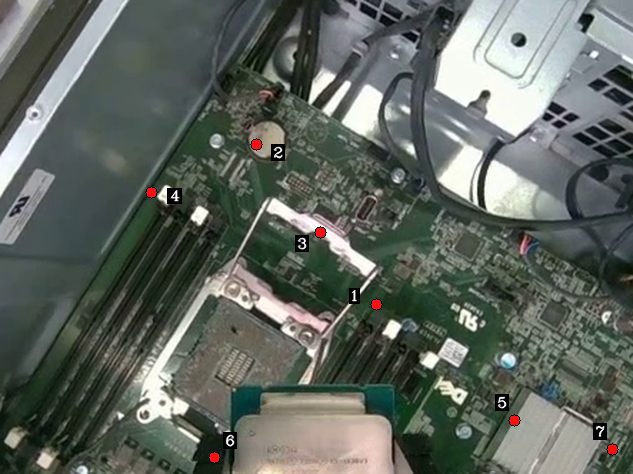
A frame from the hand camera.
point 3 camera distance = 30.7 cm
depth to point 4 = 30.6 cm
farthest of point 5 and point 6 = point 5
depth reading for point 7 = 30.8 cm
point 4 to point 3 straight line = 9.5 cm
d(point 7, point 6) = 25.6 cm
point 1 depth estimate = 30.8 cm
